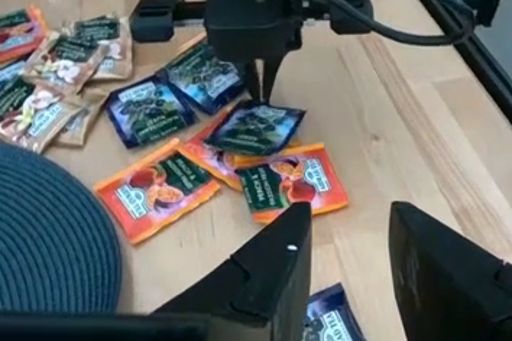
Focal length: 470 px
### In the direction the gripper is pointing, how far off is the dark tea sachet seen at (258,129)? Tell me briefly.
Estimated 274 mm.

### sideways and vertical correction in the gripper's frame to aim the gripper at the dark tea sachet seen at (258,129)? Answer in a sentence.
Move the gripper 50 mm left and 67 mm down.

